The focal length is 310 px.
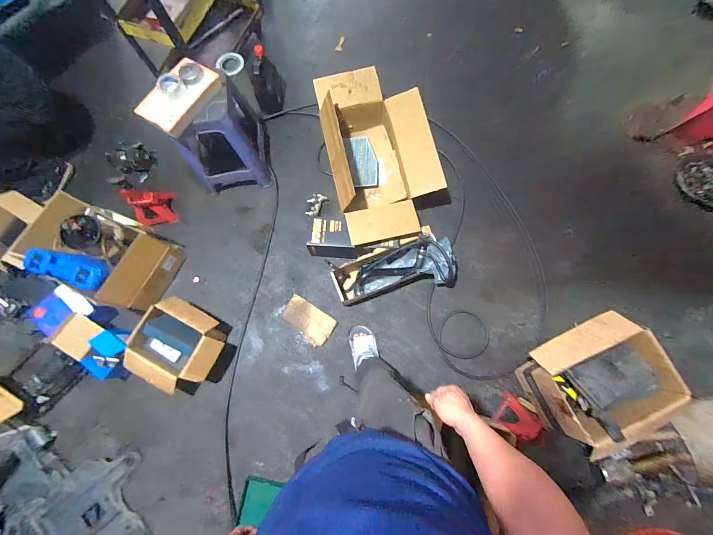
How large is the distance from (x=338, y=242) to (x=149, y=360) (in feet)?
3.15

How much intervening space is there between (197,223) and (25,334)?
0.98 m

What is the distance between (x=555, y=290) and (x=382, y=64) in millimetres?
1853

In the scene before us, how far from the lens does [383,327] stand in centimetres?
149.6

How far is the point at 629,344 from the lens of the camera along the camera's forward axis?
122.9cm

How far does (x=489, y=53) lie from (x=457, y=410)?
7.681 ft

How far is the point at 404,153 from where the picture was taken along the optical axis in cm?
156.5

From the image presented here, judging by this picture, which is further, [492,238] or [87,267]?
[492,238]

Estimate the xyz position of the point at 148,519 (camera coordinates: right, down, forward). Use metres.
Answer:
(-0.904, 1.098, 1.341)

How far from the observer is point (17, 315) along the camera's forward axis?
1546 mm

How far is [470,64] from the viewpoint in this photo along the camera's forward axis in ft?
6.94

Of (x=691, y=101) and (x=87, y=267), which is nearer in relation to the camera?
(x=87, y=267)

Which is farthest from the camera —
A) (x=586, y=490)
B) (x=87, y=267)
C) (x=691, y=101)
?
(x=691, y=101)

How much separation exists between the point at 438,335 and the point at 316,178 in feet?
3.49

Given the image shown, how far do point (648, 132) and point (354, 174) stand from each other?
199.0 centimetres

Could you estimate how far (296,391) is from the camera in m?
1.44

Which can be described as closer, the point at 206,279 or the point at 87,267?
the point at 87,267

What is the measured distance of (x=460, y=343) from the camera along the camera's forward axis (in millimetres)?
1499

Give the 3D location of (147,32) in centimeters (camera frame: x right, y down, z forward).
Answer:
(-109.7, -122.9, 161.4)

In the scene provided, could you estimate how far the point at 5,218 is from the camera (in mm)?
1596

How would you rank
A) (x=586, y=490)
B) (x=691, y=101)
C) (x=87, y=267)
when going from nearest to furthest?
(x=87, y=267), (x=586, y=490), (x=691, y=101)

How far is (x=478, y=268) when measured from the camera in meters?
1.59

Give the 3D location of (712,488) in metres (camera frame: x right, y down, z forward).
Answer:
(1.442, 0.896, 1.248)
